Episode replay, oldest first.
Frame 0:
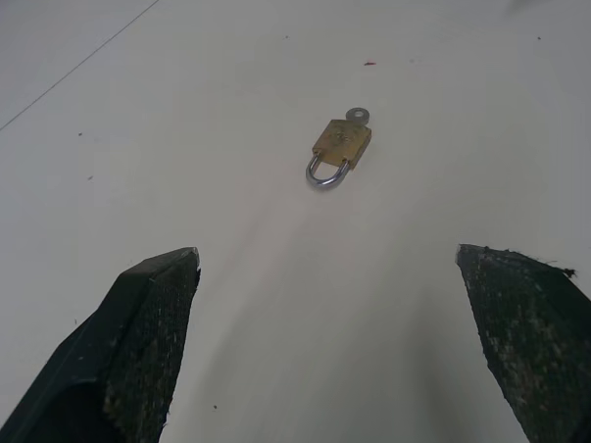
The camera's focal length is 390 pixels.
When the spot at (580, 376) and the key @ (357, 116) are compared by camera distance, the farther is the key @ (357, 116).
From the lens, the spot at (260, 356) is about 15.6 cm away.
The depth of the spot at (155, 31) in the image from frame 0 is 31.1 cm.
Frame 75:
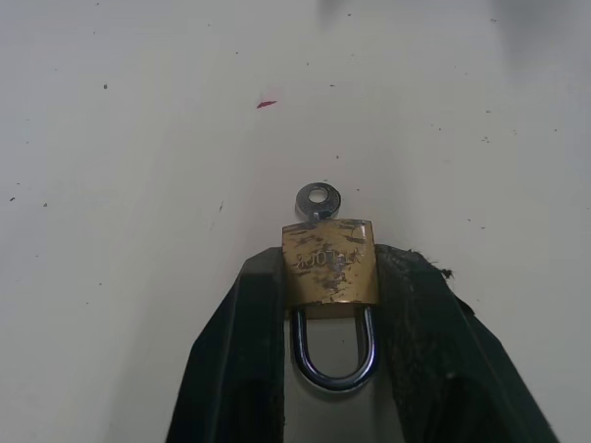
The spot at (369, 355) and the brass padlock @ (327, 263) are 2.3 cm apart.
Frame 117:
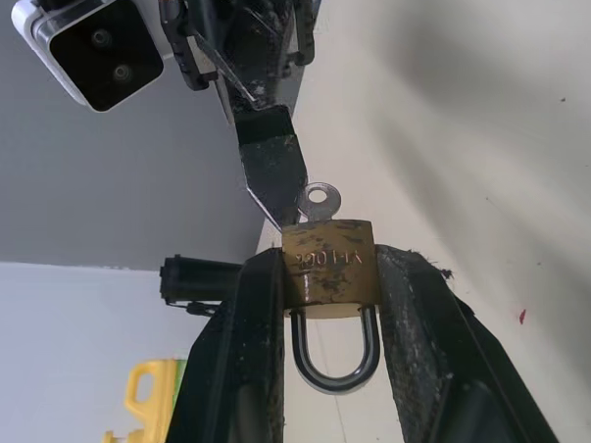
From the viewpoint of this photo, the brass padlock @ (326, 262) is 9.2 cm away.
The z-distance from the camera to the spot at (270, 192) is 14.1 cm.
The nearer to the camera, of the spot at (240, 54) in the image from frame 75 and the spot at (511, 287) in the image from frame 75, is the spot at (511, 287) in the image from frame 75.
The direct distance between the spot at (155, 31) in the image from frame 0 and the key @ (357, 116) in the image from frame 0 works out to 20.0 cm.
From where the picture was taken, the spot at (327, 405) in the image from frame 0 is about 13.9 cm away.
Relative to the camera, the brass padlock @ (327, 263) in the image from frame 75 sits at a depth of 9.1 cm.
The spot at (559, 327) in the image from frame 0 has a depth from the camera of 6.4 cm.
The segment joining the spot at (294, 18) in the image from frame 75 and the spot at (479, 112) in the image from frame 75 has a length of 8.6 cm.
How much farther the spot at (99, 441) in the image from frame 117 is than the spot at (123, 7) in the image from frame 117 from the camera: 40.5 cm.
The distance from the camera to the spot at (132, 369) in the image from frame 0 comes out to 6.3 cm.
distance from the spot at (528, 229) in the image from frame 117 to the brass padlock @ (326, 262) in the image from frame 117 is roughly 12.2 cm
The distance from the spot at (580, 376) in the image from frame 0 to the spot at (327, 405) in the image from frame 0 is 9.6 cm.
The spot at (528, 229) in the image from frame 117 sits 16.8 cm from the camera.
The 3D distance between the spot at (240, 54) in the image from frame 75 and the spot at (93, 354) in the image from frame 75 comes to 11.9 cm.
